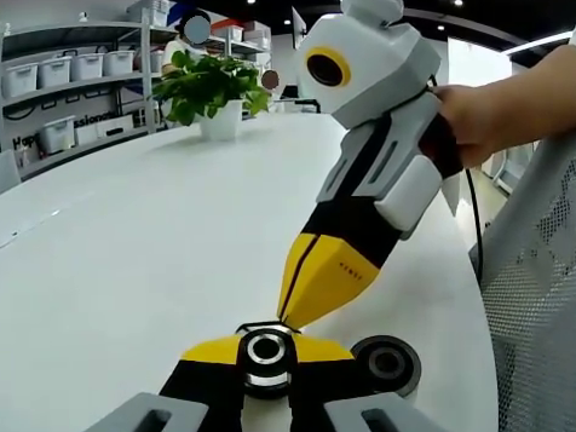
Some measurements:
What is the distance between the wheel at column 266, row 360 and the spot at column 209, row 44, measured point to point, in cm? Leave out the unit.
399.6
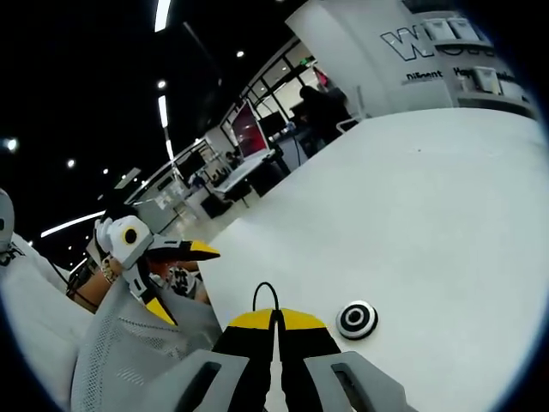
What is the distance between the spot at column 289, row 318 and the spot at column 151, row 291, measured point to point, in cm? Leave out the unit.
20.9
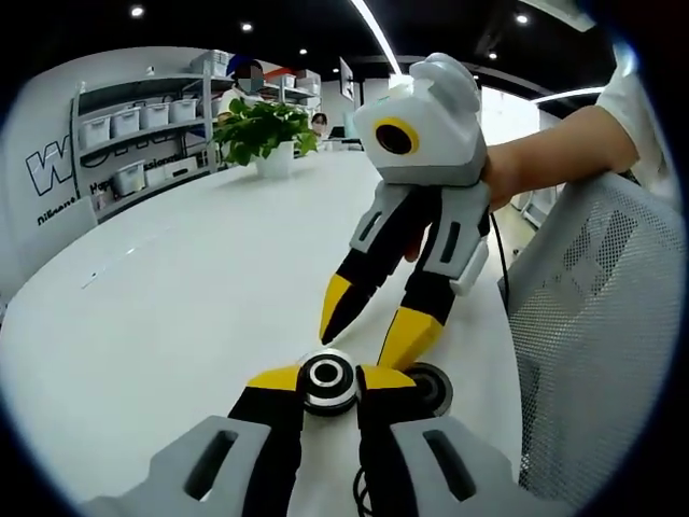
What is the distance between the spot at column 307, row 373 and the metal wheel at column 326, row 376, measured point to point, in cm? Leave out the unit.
1.2
